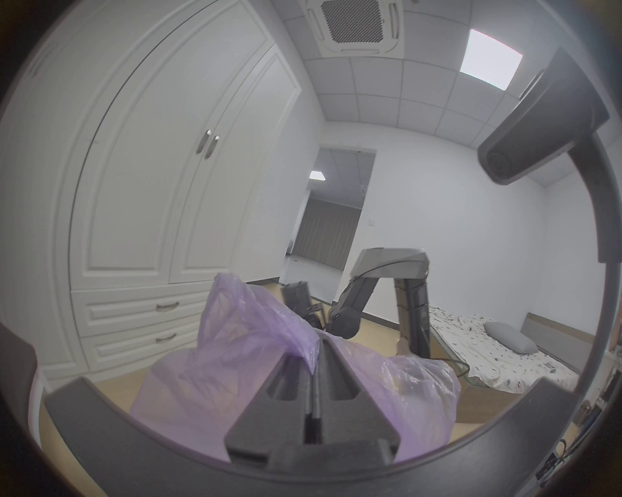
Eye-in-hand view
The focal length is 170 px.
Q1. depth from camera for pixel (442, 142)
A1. 1.78 m

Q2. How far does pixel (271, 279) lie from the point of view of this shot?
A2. 2.49 m

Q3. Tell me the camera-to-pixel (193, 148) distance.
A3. 0.50 m

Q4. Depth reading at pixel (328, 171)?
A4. 4.36 m

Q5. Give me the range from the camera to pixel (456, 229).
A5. 1.74 m

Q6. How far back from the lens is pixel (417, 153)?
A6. 1.92 m

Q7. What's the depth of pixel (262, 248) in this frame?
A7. 2.05 m

